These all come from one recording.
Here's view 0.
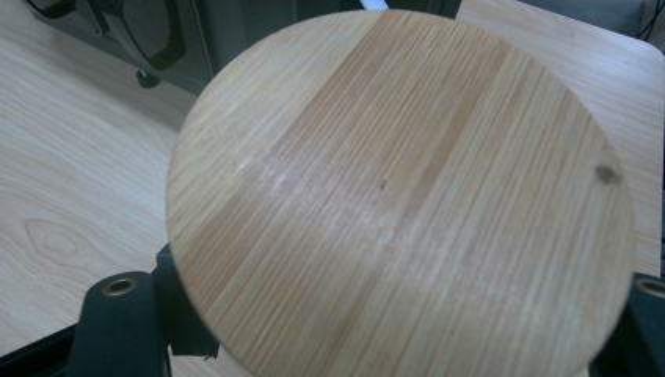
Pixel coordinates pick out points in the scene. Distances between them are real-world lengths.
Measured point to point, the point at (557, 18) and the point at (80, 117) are 0.457 metres apart.
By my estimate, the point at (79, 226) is 0.214 metres from the camera.
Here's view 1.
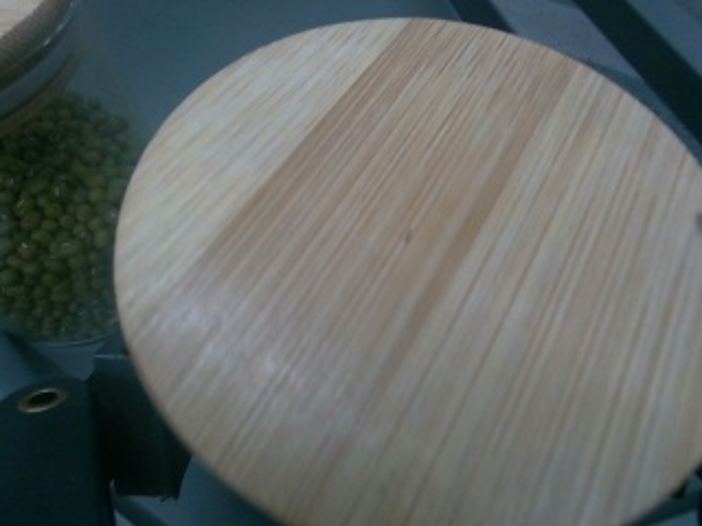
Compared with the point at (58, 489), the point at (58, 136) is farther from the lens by 0.048 metres.
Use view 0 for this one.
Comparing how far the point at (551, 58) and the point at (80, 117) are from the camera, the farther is the point at (551, 58).
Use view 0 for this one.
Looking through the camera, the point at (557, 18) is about 0.356 metres away.
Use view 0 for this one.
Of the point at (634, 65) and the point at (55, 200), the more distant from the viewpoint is the point at (634, 65).
